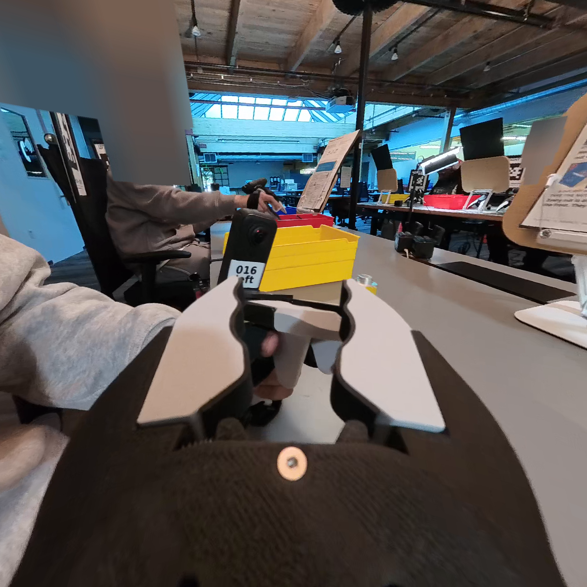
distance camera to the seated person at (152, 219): 0.949 meters
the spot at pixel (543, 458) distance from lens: 0.200 meters
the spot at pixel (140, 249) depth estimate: 0.982 meters
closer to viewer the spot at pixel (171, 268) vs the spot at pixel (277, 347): the spot at pixel (277, 347)
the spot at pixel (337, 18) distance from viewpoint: 3.964 meters
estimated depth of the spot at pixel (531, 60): 4.922 meters
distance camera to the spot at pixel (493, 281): 0.555 meters
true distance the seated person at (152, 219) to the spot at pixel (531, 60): 7.932 meters
